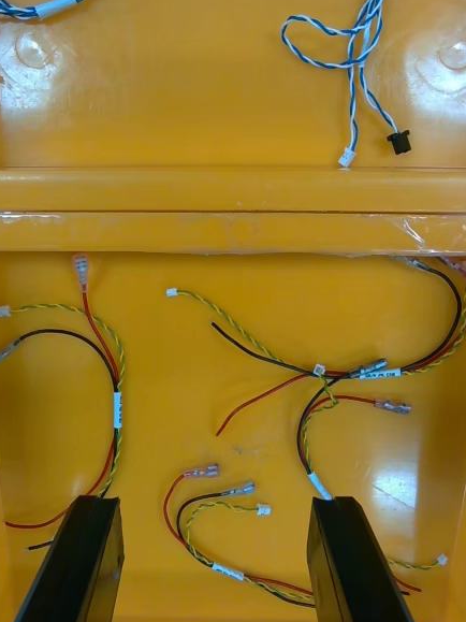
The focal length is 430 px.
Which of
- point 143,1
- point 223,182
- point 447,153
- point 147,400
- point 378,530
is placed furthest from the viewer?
point 378,530

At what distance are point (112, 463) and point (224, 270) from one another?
0.462ft

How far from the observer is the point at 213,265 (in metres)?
0.23

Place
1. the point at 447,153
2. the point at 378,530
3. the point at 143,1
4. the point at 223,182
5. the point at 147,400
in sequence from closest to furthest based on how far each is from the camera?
the point at 223,182, the point at 143,1, the point at 447,153, the point at 147,400, the point at 378,530

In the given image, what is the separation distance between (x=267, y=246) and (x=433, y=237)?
0.210 feet

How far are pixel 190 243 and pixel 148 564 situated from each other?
9.26 inches

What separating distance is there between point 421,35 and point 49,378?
0.870 feet

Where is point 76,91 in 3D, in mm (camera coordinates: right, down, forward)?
(-78, -109, 204)

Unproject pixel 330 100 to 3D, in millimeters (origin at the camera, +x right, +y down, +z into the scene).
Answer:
(48, -104, 209)

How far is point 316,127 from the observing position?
8.35 inches

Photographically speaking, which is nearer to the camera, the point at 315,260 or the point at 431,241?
the point at 431,241

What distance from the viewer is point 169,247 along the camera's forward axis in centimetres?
16.4

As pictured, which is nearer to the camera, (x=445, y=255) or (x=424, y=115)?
(x=445, y=255)

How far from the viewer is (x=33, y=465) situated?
261mm

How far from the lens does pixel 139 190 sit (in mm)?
158

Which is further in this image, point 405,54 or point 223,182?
point 405,54

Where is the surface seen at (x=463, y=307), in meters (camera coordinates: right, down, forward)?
(0.127, -0.002, 0.238)

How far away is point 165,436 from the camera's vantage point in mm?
258

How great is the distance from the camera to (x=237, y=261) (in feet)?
0.75

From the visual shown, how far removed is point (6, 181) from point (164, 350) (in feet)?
0.40

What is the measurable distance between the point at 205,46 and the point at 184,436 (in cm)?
21.3

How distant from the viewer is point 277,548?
0.28 metres

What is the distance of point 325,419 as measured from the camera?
0.839 ft
